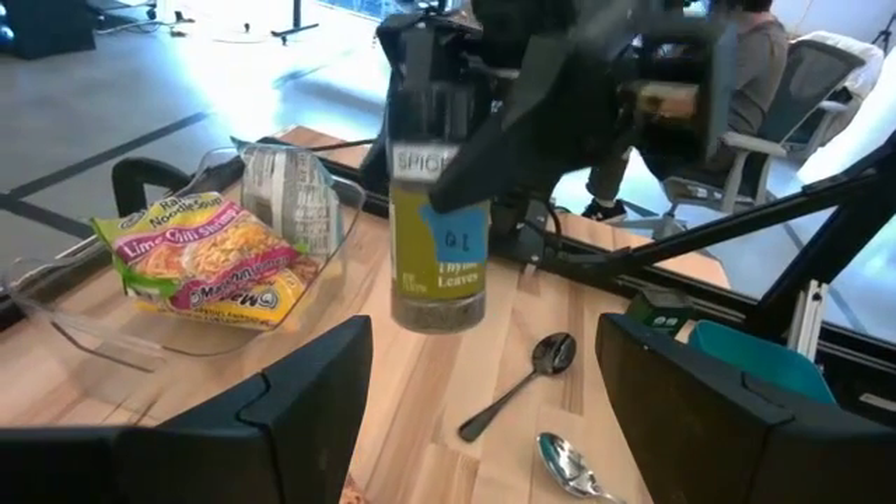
Using camera axes x forward, y left, z up, what displacement in cm would take the gripper's fingertips to the bottle?
[7.4, 1.4, 2.6]
I need the 3D location of the small food packet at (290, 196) in the camera's coordinate frame (x forward, y left, z up). What is it in cm?
[44.2, 15.6, 5.8]
